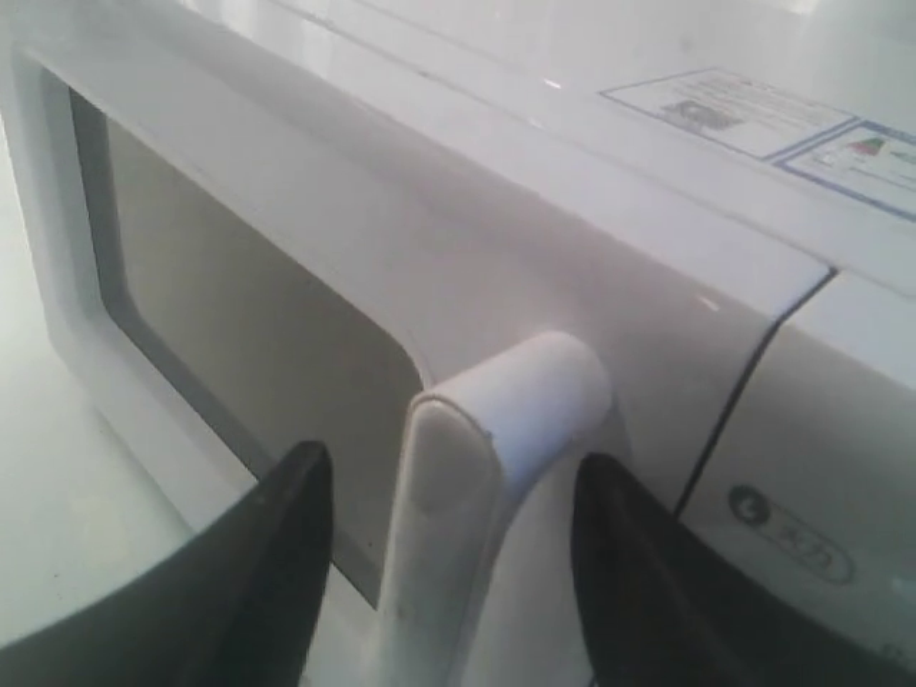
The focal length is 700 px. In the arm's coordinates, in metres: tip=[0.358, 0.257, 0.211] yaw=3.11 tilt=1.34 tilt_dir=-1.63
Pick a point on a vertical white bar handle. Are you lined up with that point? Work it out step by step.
Vertical white bar handle: pixel (487, 488)
Spot straight below the gripper: (453, 502)
Gap right in the picture ≈ 0.002 m
Gap up in the picture ≈ -0.014 m
Picture right, in the arm's axes = (cos(yaw), sin(yaw)) = (cos(3.11), sin(3.11)) = (-1.000, 0.032)
Picture up, in the arm's axes = (-sin(yaw), cos(yaw)) = (-0.032, -1.000)
Move = gap right * picture right + gap up * picture up = 0.002 * (-1.000, 0.032) + (-0.014) * (-0.032, -1.000) = (-0.002, 0.014) m
Target = tip + move = (0.358, 0.257) + (-0.002, 0.014) = (0.356, 0.271) m
Length of the move = sqrt((-0.002)^2 + 0.014^2) = 0.014 m
Lined up (within 0.02 m)? 0.014 < 0.02, so yes
